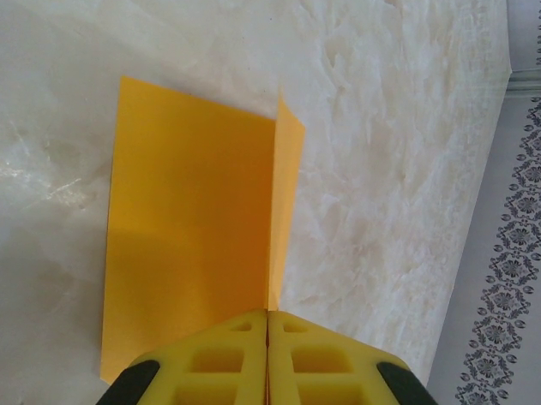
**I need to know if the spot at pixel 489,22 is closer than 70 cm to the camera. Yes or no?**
Yes

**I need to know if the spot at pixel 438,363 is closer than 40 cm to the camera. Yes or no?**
No

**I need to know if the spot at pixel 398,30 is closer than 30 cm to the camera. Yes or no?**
Yes

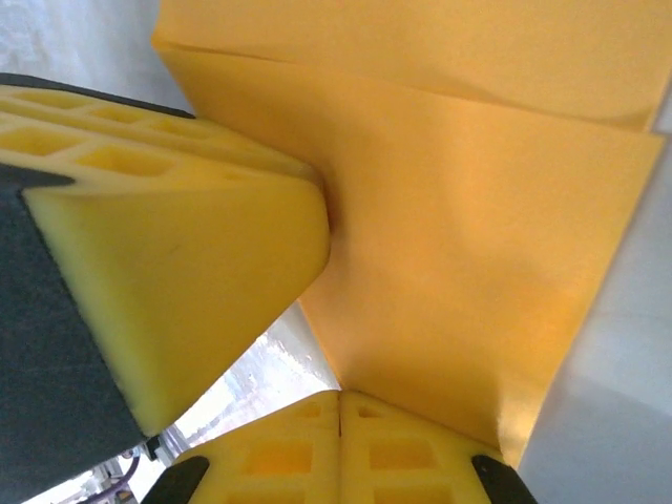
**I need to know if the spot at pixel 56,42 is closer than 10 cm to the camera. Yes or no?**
No

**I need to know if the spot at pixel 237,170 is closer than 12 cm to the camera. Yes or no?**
Yes

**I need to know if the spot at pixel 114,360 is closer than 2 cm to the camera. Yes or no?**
No

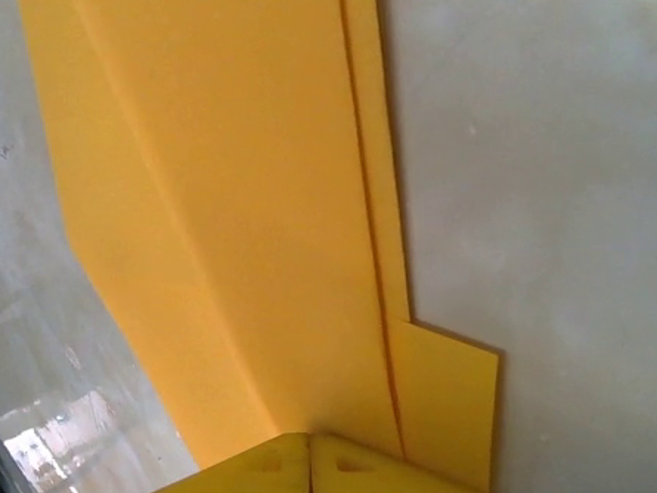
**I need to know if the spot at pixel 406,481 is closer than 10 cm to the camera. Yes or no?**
Yes

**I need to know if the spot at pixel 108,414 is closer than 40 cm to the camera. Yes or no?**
Yes

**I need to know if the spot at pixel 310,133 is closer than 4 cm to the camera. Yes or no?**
No

